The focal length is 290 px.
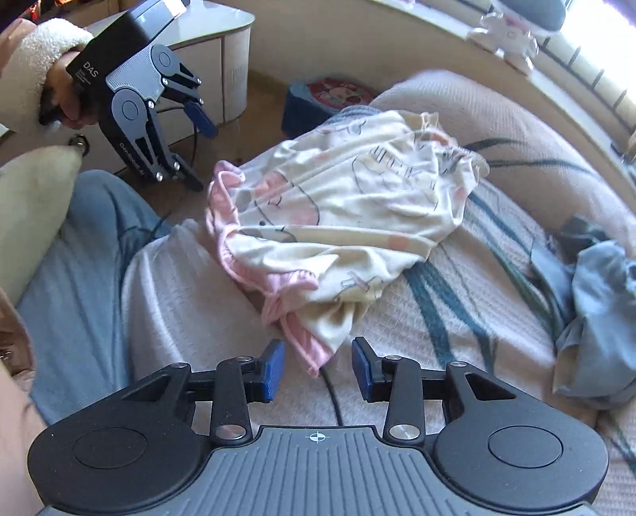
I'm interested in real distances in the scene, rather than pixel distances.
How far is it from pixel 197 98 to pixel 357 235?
0.716 feet

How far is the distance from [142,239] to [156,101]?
0.497 feet

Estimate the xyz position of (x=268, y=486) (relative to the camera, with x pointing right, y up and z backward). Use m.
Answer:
(-0.009, -0.037, -0.040)

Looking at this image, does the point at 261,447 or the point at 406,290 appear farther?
the point at 406,290

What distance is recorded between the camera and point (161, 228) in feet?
1.030

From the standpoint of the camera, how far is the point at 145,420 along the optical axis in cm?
5.2

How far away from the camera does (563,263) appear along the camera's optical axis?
33.8 centimetres

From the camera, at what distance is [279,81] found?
98.4 centimetres

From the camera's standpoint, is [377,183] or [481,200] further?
[481,200]

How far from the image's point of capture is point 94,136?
1.336 ft

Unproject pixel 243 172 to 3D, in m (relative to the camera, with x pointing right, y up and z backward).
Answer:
(-0.081, 0.102, -0.295)

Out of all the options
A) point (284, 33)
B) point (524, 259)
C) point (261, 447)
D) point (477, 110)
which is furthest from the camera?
point (284, 33)

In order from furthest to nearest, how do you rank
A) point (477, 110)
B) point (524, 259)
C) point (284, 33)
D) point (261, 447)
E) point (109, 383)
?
point (284, 33) > point (477, 110) > point (524, 259) > point (109, 383) > point (261, 447)

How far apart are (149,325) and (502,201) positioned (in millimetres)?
451

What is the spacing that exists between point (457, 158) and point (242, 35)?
50.2 cm

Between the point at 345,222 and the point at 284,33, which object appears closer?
the point at 345,222

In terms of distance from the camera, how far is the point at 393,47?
64.8cm

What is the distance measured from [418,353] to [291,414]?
11.8 centimetres

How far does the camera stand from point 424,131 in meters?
0.342

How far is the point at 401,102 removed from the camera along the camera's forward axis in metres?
0.437

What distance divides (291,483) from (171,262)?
0.231 metres

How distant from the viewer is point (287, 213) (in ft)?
0.827

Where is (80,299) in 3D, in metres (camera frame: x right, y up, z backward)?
(-0.183, -0.024, -0.170)
